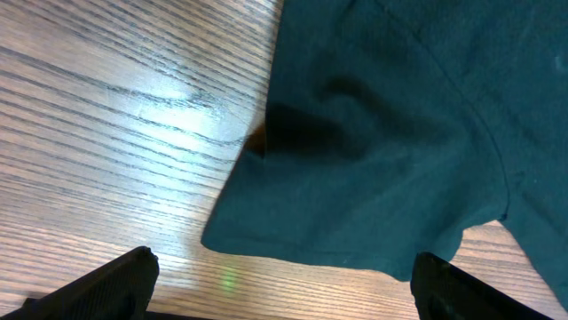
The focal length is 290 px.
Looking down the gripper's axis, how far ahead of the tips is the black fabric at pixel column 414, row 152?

62 mm.

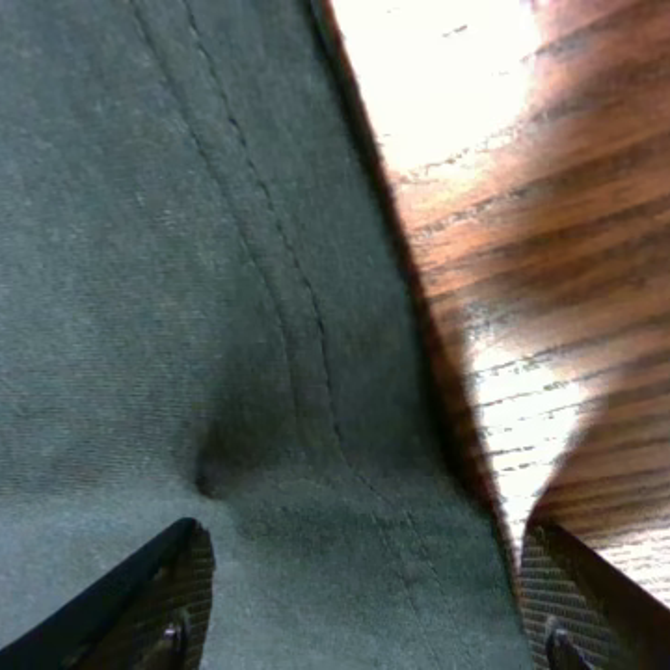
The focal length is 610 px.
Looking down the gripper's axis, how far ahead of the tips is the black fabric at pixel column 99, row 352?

11 mm.

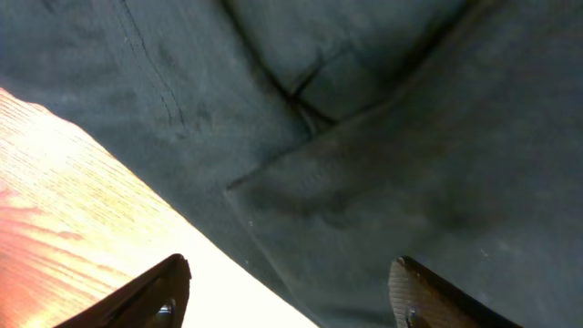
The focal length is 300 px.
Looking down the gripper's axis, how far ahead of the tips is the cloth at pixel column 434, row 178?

54 mm.

